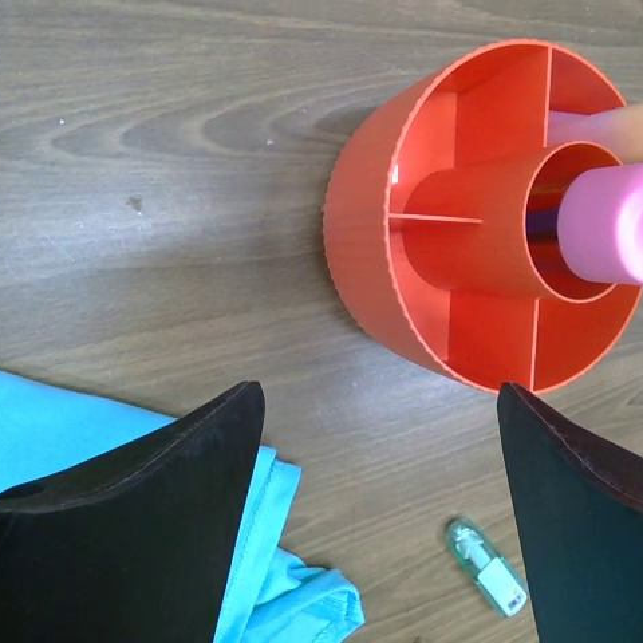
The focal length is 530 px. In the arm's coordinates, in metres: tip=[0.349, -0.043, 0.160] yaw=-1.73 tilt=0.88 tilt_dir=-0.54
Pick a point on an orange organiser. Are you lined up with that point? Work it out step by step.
Orange organiser: at (438, 268)
Going straight down, the gripper lands at: (278, 344)
Gap right in the picture ≈ 0.073 m
Gap up in the picture ≈ 0.039 m
Picture right, in the arm's axes = (cos(yaw), sin(yaw)) = (cos(-1.73), sin(-1.73)) = (-0.159, -0.987)
Picture up, in the arm's axes = (-sin(yaw), cos(yaw)) = (0.987, -0.159)
Move = gap right × picture right + gap up × picture up = 0.073 × (-0.159, -0.987) + 0.039 × (0.987, -0.159) = (0.027, -0.078) m
New position = tip + move = (0.349, -0.043) + (0.027, -0.078) = (0.376, -0.121) m
Length of the move = √(0.027² + (-0.078)²) = 0.083 m
Lined up (within 0.02 m)? 0.083 ≥ 0.02, so no
